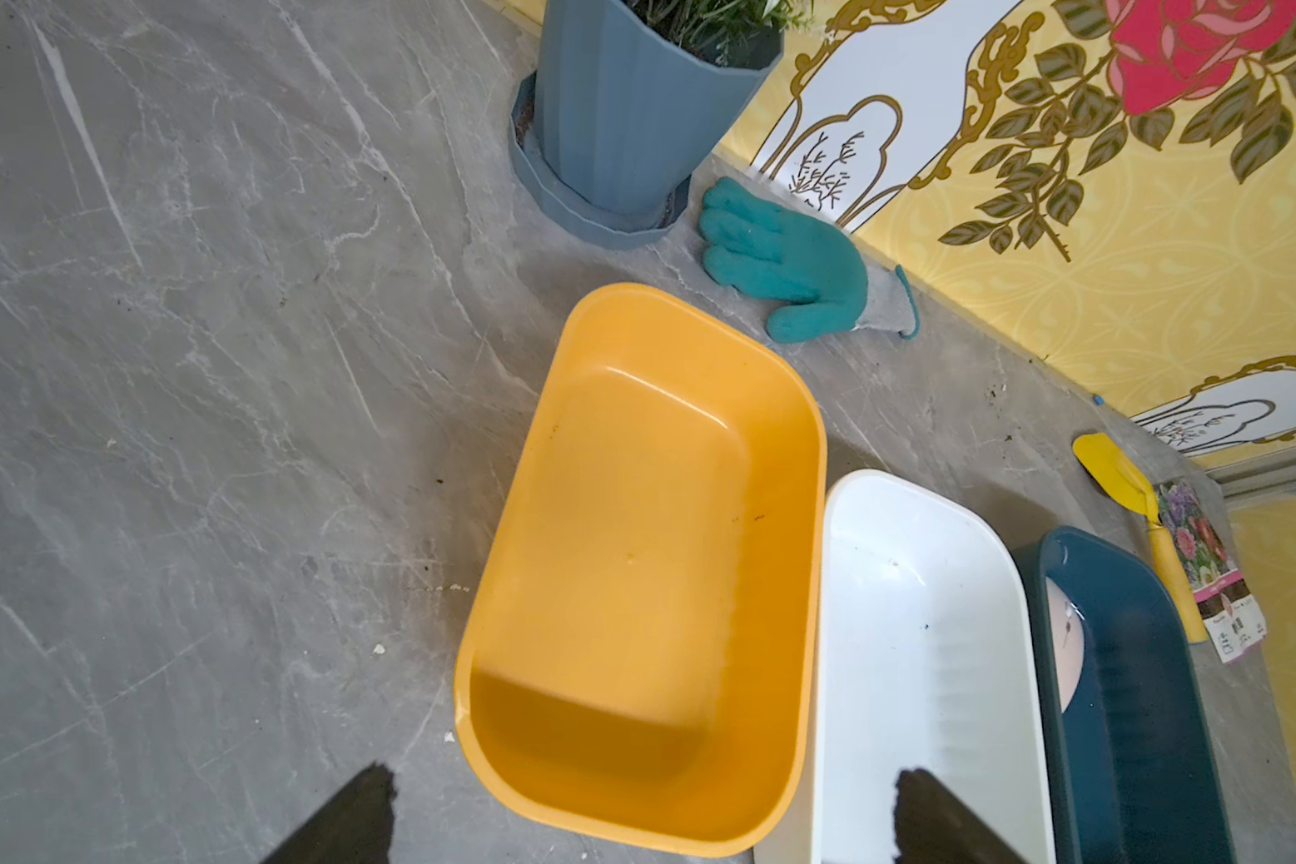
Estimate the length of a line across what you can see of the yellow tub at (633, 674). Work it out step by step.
True size ~ 24.7 cm
Edges: (597, 835), (729, 328)
Apparent size = sqrt((729 - 597)**2 + (835 - 328)**2) = 524 px
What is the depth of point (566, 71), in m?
0.310
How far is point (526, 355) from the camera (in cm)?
33.5
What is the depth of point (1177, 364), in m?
0.591
